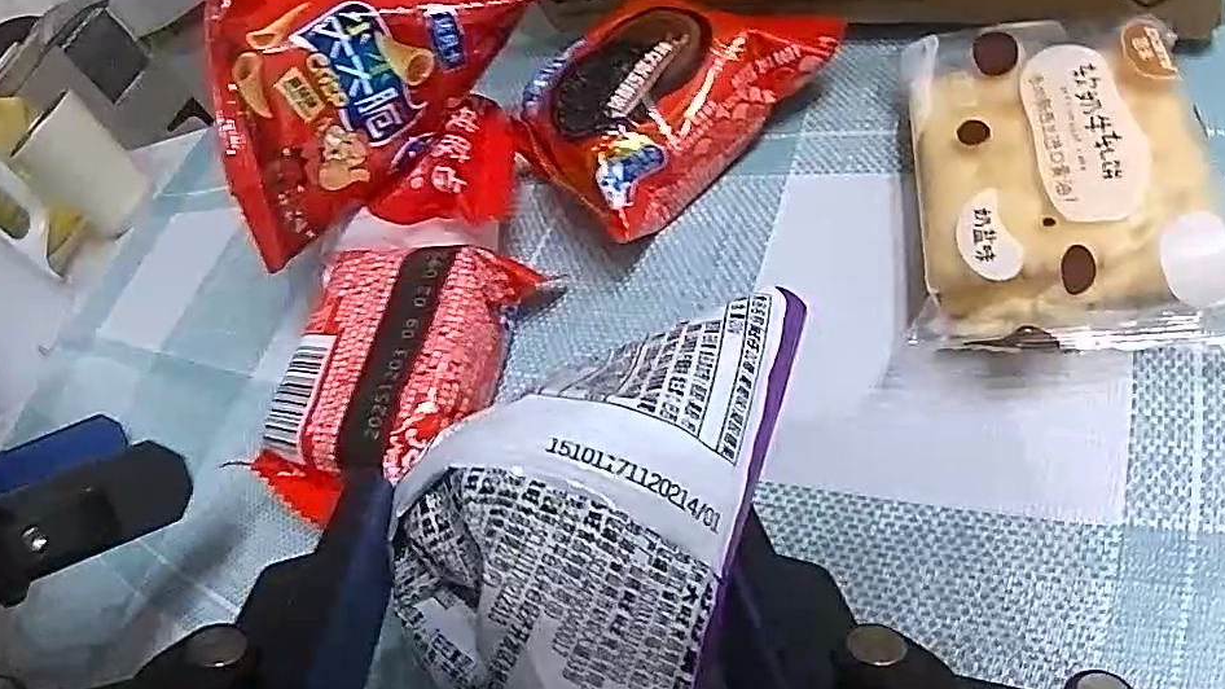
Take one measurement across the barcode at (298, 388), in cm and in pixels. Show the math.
Physical size ≈ 3.1 cm
Opposite edges: (281, 454), (312, 335)
Size in pixels = √((312 − 281)² + (454 − 335)²) = 123 px
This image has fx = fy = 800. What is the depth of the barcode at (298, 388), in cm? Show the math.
Distance = focal length × physical size / size in pixels = 800 × 3.1 / 123 = 20.2 cm
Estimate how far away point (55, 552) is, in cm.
15.2
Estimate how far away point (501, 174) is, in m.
0.224
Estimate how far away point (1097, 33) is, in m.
0.145
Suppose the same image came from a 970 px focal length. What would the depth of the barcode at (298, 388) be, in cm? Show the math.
Distance = focal length × physical size / size in pixels = 970 × 3.1 / 123 = 24.4 cm
